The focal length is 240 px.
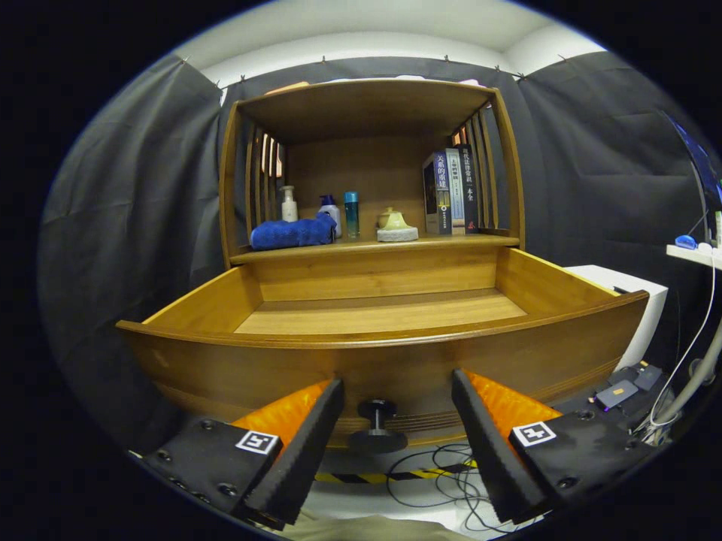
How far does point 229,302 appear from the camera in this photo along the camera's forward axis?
1.220 feet

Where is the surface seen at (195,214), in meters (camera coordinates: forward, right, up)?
(0.983, -0.860, 0.322)

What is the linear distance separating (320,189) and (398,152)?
29.2 cm

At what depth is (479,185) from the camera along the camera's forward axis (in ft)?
1.72

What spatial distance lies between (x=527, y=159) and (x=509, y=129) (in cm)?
83.6

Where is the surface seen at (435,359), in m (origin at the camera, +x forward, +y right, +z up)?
(0.132, 0.044, -0.062)

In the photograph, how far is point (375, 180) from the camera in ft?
2.37

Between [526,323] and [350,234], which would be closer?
[526,323]

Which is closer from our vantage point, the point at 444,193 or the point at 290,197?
the point at 444,193

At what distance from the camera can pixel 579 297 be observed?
185 millimetres

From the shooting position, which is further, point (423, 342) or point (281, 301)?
point (281, 301)

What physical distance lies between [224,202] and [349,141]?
498mm

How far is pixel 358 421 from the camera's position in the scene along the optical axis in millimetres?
148

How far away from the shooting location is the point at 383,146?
0.69m

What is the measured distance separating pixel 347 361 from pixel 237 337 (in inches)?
3.06

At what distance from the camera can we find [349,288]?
1.529 ft

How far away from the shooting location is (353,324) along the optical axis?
1.188ft
